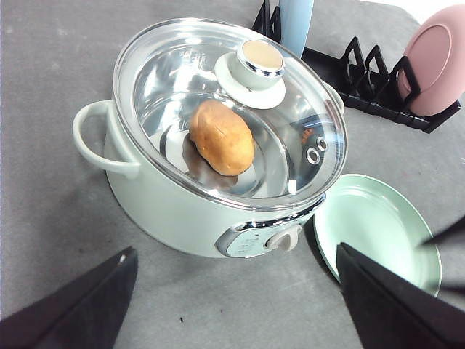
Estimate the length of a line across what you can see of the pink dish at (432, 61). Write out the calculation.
Real size ≈ 18.6 cm
Opposite edges: (431, 16), (431, 115)
Size in pixels = 115 − 16 = 99 px
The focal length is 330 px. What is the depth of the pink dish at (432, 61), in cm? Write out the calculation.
Distance from the camera = focal length × real size ÷ size in pixels = 330 × 18.6 ÷ 99 = 62.0 cm
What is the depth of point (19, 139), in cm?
38.0
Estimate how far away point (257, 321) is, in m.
0.36
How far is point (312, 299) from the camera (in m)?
0.40
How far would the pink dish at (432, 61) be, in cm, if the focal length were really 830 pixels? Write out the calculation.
Distance from the camera = focal length × real size ÷ size in pixels = 830 × 18.6 ÷ 99 = 155.9 cm
